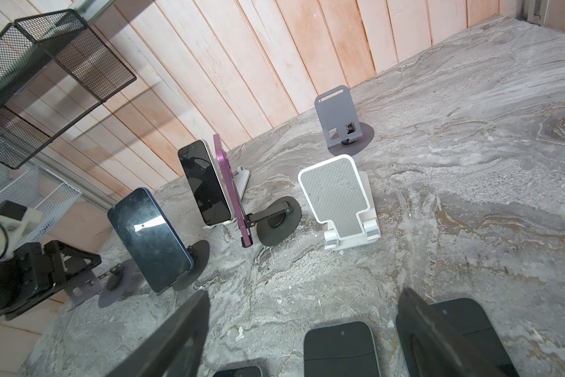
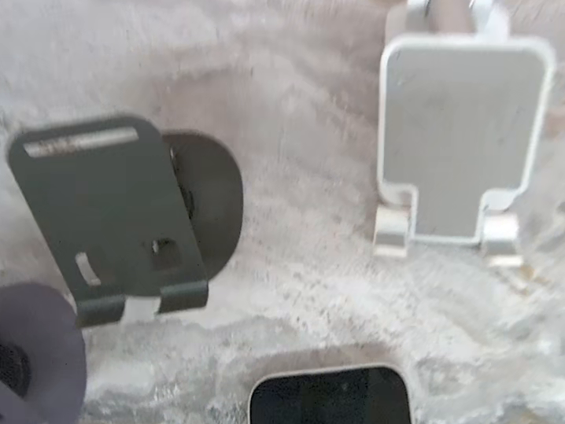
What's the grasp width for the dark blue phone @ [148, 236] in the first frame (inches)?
2.9
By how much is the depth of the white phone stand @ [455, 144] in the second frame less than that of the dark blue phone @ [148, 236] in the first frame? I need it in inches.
4.7
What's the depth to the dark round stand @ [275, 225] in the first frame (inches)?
13.9
